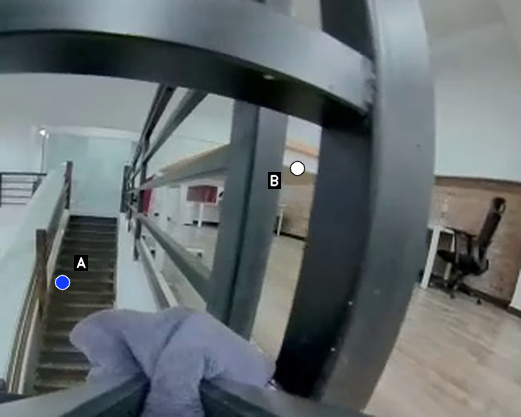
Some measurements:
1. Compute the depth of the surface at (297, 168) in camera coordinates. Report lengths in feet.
Approx. 2.8 feet.
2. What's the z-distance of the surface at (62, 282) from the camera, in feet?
Approx. 11.0 feet.
